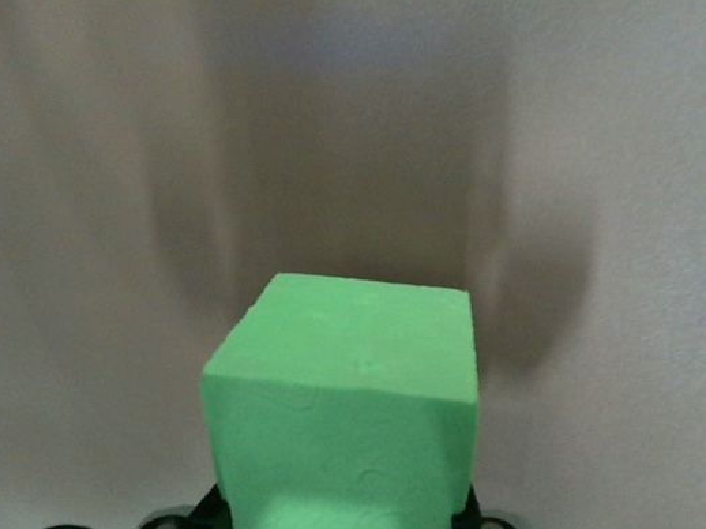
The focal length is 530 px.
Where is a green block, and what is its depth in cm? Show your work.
Position in the image: (341, 389)
Endpoints: (207, 423), (473, 449)
Apparent size = √((473 - 207)² + (449 - 423)²) = 267 px
Physical size ≈ 6.0 cm
Depth = focal length × physical size / apparent size = 530 × 6.0 / 267 = 11.9 cm
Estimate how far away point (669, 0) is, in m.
0.130
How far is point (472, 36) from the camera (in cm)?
14.6
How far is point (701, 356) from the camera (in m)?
0.154
